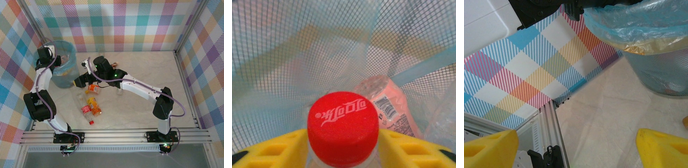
please estimate depth for the red cap near (343, 126)
No need to be exact. Reply in plain English.
Somewhere near 7 centimetres.

How much further along its pointing direction must the tool tip go to reach the level of the pink-labelled bottle near (389, 105)? No need to be exact. Reply in plain English.
6 centimetres ahead.

Should the jaws be shifted right to match up with the pink-labelled bottle near (389, 105)?
Yes.

I'm trying to aim at the red cap near (343, 126) — tell me the sideways and up/down shift. No need to be exact. Reply in plain English.
0 centimetres left and 2 centimetres up, then it's aligned.

